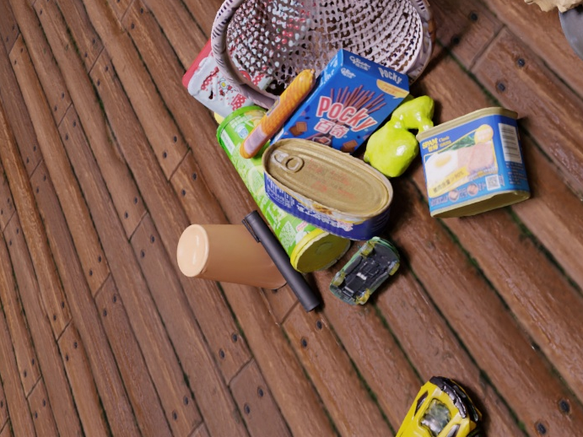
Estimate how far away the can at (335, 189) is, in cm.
82.5
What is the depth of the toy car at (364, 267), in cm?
81.7
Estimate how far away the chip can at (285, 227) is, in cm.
90.2
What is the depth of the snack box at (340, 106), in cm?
83.9
